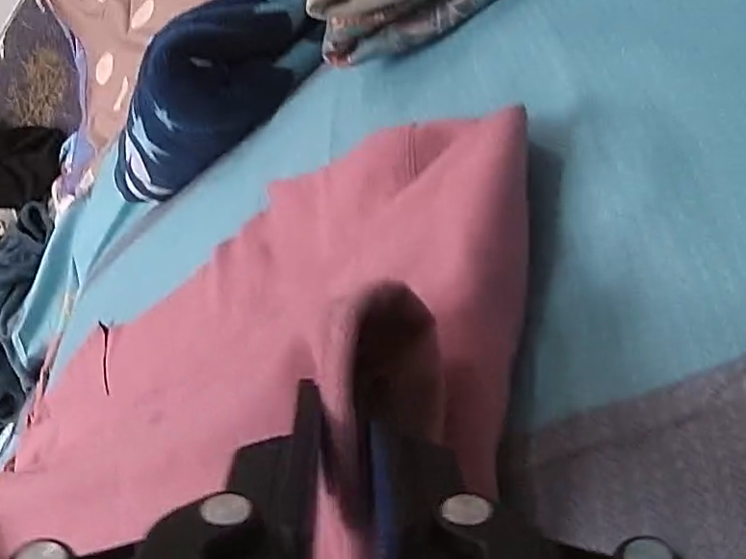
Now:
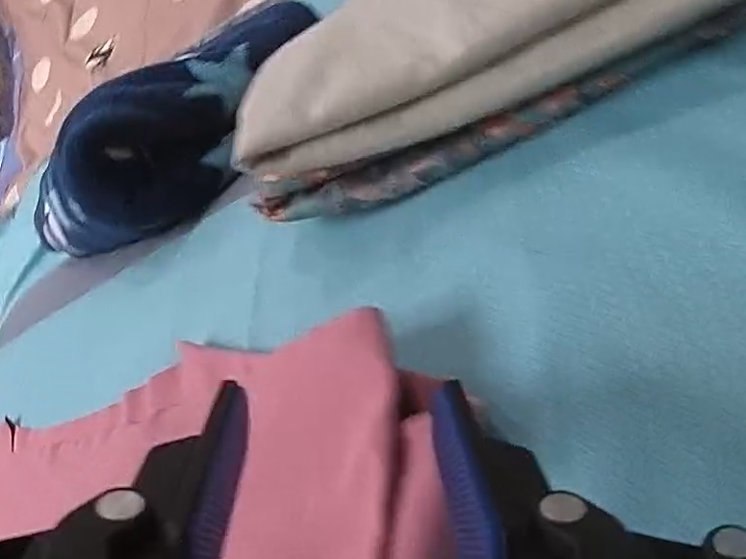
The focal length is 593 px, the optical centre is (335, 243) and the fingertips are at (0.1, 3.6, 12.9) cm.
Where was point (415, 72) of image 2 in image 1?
out of view
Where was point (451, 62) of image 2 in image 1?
out of view
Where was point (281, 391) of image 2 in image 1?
[361, 188]
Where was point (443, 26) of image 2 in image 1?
out of view
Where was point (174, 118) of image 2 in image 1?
[247, 32]
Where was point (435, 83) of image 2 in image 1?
out of view
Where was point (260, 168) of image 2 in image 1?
[329, 13]
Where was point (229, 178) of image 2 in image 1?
[300, 77]
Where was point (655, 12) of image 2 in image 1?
out of view
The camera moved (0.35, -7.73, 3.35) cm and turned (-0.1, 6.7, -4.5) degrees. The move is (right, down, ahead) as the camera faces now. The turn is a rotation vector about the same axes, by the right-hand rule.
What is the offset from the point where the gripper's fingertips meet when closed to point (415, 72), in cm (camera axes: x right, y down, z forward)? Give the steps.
In image 1: out of view, so can't triangulate
Depth ~ 19.6 cm
Right of the camera ~ 2.7 cm
Down from the camera ~ -5.9 cm
From the fingertips = (right, down, depth) - fingertips = (2.7, -5.9, 19.6) - (0.1, 3.6, 12.9) = (2.6, -9.5, 6.7) cm
If I closed now, would that point be between the fingertips? no
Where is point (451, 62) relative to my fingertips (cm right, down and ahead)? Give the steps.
In image 1: out of view, so can't triangulate
Depth ~ 19.0 cm
Right of the camera ~ 3.9 cm
Down from the camera ~ -6.1 cm
From the fingertips = (right, down, depth) - fingertips = (3.9, -6.1, 19.0) - (0.1, 3.6, 12.9) = (3.8, -9.7, 6.1) cm
If I closed now, would that point be between the fingertips? no
